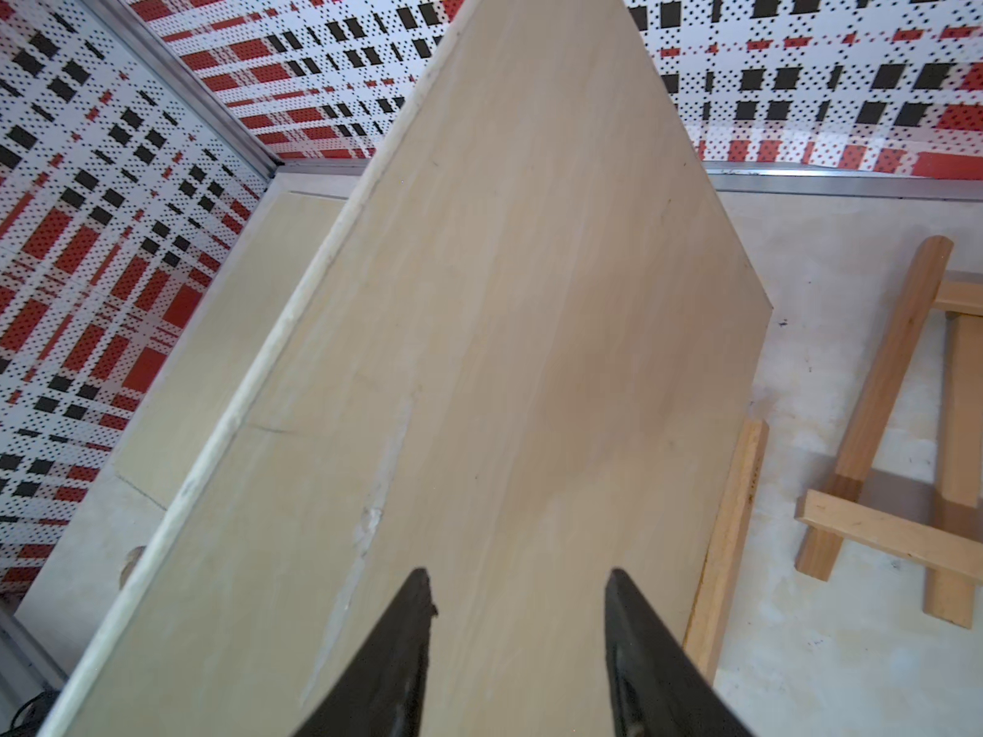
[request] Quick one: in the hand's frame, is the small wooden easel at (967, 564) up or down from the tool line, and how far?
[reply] Down by 12.7 cm.
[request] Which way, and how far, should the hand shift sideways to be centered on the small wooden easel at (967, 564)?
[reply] Right by 27.7 cm.
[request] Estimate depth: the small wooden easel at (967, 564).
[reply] Approximately 25.0 cm.
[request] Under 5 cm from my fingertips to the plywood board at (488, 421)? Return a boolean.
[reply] False
